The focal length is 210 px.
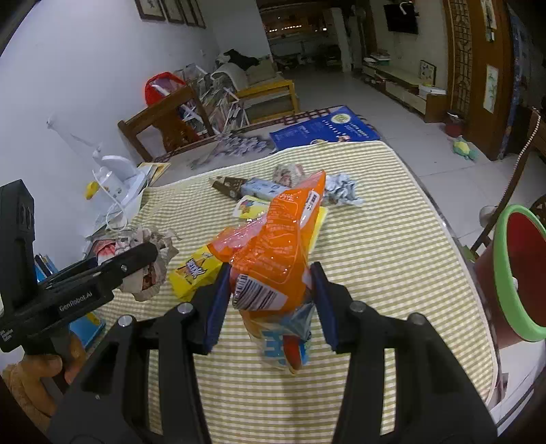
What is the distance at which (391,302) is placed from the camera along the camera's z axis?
220 mm

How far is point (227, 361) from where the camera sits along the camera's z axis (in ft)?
0.721

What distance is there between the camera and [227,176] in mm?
489

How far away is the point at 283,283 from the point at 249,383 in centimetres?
20.0

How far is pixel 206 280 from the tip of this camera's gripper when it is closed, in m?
0.178

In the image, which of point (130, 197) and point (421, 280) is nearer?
point (421, 280)

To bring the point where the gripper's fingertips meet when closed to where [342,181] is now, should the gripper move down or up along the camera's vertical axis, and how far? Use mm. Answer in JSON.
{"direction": "up", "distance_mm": 87}

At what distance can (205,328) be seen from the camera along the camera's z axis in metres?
0.071

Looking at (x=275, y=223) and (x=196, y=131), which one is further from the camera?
(x=196, y=131)

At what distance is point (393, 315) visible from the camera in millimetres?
208

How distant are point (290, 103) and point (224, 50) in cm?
203.8

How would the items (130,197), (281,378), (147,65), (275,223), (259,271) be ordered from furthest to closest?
(147,65), (130,197), (281,378), (275,223), (259,271)

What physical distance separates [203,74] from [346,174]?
1.703 metres

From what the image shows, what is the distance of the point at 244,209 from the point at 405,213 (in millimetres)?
266

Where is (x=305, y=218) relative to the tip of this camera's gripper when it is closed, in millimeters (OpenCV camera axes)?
(21, -34, 4)

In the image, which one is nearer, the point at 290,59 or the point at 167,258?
the point at 167,258

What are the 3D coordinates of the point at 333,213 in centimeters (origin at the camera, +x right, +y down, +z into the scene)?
(10.3, -0.1, 34.0)

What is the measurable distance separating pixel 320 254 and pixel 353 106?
2.647 m

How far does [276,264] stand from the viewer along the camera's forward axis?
0.104 meters

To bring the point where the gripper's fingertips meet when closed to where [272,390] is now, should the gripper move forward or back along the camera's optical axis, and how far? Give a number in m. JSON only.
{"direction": "forward", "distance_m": 0.055}

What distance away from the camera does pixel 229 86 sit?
5.519ft

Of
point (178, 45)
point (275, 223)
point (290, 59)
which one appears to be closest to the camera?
point (275, 223)

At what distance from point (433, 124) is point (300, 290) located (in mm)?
2686

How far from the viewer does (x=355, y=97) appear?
8.263ft

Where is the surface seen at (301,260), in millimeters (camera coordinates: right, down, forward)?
(16, 24, 108)

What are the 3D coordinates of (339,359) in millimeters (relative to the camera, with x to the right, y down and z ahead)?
(80, 171, 193)

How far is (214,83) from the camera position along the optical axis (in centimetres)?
147.2
